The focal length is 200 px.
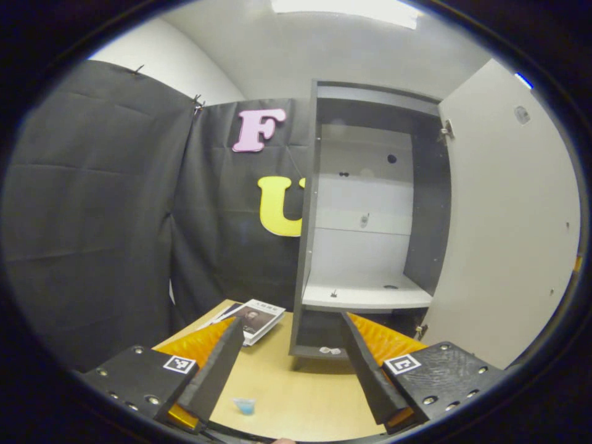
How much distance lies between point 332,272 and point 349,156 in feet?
1.664

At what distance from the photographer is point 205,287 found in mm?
978

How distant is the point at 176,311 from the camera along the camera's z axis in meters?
0.961

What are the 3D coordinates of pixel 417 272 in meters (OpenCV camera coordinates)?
(0.409, 0.188, 0.548)

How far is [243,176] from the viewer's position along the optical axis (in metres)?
0.988

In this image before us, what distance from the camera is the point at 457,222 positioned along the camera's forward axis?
342 millimetres

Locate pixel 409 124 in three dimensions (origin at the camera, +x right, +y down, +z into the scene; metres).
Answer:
(0.407, -0.394, 0.535)

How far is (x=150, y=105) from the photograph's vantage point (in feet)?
2.282

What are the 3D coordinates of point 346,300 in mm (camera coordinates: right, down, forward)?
(129, 226, 452)

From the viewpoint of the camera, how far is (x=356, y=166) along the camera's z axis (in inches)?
27.92

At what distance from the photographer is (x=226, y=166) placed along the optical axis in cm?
99.7

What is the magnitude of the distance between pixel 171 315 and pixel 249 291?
1.830ft

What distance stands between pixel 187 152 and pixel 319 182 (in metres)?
0.855

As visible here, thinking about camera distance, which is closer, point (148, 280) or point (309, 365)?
point (309, 365)

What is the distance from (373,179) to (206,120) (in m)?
1.087

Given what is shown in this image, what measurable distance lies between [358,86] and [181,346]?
2.027 ft

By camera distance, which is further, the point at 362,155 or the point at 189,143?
the point at 189,143

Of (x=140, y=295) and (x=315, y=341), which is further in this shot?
(x=140, y=295)

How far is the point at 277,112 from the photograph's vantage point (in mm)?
1006

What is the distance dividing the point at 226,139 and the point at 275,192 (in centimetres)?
49.7

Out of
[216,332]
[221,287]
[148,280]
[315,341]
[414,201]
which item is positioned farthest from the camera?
[221,287]

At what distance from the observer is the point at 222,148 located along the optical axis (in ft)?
3.304

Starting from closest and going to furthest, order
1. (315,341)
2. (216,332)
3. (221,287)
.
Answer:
(216,332), (315,341), (221,287)
